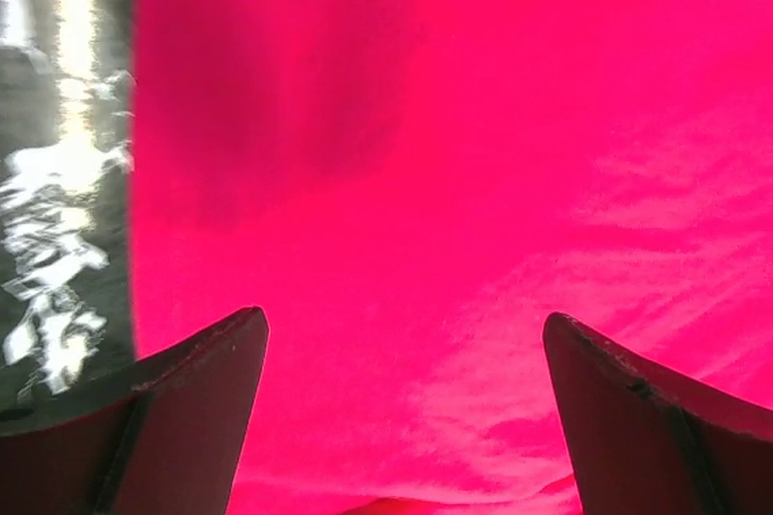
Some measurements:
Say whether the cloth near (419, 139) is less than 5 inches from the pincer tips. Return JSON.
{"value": true}
